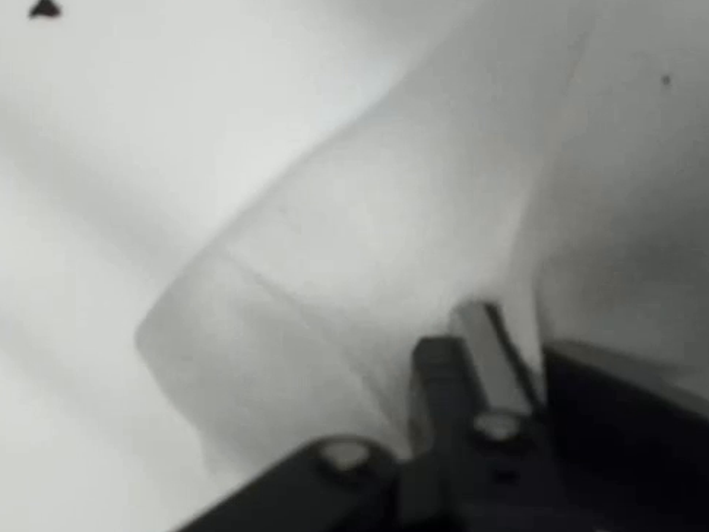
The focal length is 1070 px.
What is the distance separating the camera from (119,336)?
7.59 inches

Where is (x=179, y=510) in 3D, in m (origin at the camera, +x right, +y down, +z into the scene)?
(-0.033, 0.046, 0.201)

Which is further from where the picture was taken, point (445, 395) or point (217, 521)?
point (445, 395)

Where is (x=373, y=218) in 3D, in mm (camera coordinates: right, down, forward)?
(3, -8, 172)

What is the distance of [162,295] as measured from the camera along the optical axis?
187 mm

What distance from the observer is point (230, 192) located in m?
0.18

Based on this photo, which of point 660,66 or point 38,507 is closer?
point 660,66

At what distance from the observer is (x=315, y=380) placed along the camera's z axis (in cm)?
17.6

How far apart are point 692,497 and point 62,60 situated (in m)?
0.12

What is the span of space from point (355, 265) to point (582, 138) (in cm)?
4.0

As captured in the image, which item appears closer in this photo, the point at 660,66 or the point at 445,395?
the point at 445,395

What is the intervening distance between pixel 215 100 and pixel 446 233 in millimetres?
45

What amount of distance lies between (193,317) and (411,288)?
1.53 inches

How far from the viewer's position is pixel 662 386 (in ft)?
0.47

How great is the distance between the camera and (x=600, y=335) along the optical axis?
0.541 ft

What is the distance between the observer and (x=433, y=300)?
0.17 meters

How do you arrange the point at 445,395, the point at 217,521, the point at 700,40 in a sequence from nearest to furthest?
the point at 217,521
the point at 445,395
the point at 700,40

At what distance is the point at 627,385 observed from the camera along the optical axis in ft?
0.46

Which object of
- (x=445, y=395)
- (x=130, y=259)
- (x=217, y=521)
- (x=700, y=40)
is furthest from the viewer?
(x=130, y=259)

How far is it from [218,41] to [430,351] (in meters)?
0.06

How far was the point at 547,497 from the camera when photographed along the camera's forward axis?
10.8 centimetres

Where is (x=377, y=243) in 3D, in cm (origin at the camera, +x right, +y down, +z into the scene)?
(0.4, -0.4, 17.2)
